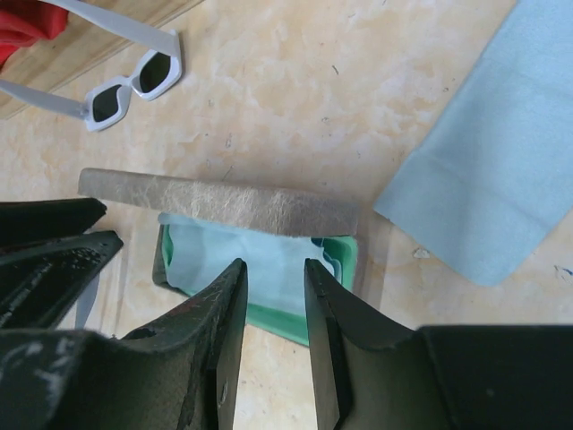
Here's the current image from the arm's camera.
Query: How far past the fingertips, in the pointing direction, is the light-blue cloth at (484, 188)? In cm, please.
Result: 3.4 cm
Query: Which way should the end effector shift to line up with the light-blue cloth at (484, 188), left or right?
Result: right
